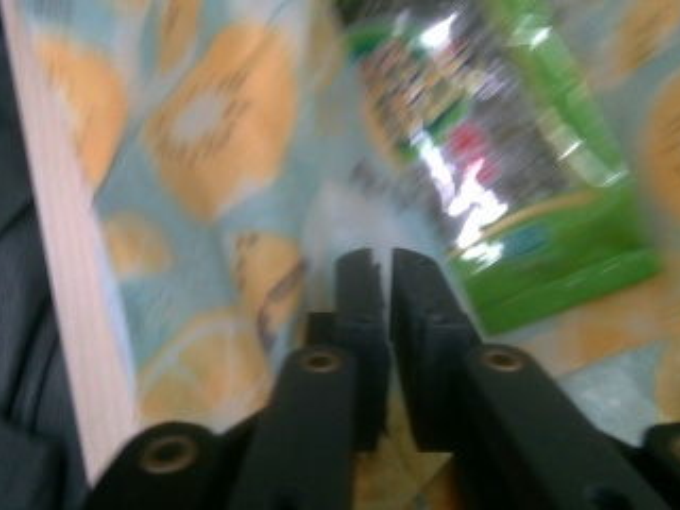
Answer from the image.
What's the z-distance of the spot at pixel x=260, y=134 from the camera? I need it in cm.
10.9 cm from the camera.
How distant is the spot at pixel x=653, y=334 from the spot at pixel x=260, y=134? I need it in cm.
Around 11.4 cm.
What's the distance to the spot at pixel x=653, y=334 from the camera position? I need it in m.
Depth: 0.121 m.
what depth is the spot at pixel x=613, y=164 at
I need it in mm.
Maybe 116 mm.
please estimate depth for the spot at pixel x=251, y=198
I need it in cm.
10.8 cm, roughly.
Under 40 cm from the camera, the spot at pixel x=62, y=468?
Yes
